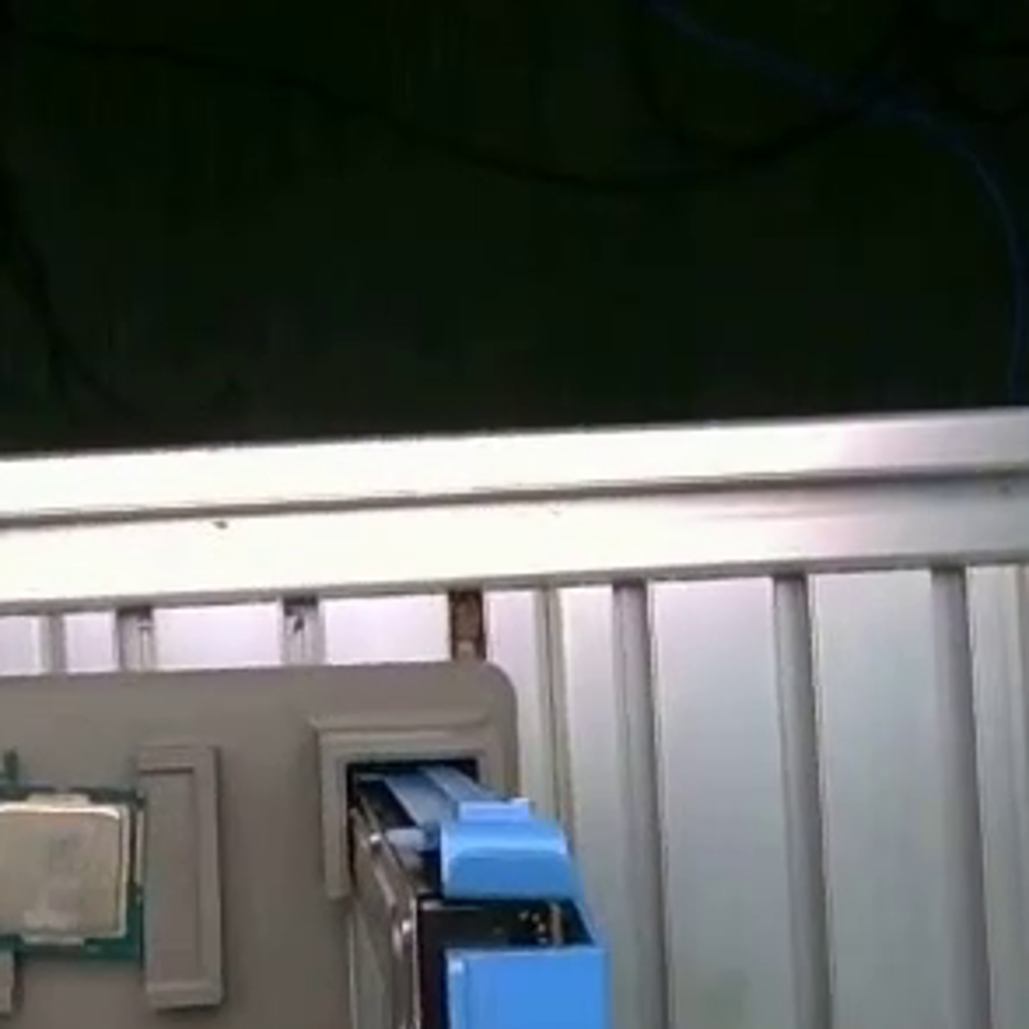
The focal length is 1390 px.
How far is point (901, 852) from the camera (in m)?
0.337
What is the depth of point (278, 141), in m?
1.176
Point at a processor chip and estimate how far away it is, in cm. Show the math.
Position in the image: (54, 852)
Edges: (57, 796), (57, 946)
Apparent span = 946 - 796 = 150 px
True span ≈ 3.4 cm
Distance from the camera = focal length · true span / apparent span = 1390 · 3.4 / 150 = 31.5 cm
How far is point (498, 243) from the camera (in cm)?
118.0
